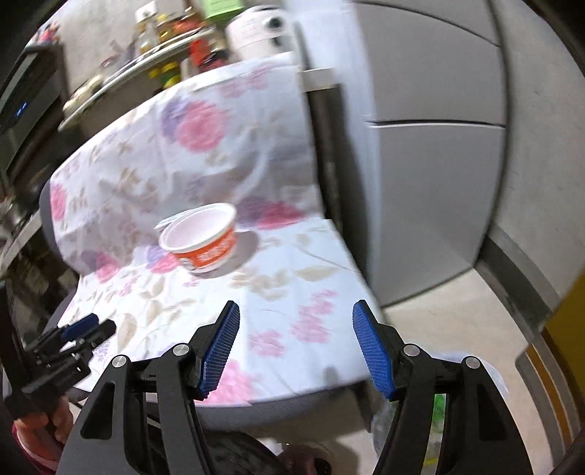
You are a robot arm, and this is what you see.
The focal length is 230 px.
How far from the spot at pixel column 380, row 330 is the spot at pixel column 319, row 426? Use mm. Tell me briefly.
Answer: 594 mm or so.
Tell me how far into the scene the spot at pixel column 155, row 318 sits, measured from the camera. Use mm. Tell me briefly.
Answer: The depth is 298 mm.
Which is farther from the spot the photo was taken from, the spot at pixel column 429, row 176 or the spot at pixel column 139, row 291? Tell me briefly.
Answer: Farther: the spot at pixel column 429, row 176
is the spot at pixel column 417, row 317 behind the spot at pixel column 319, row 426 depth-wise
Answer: yes
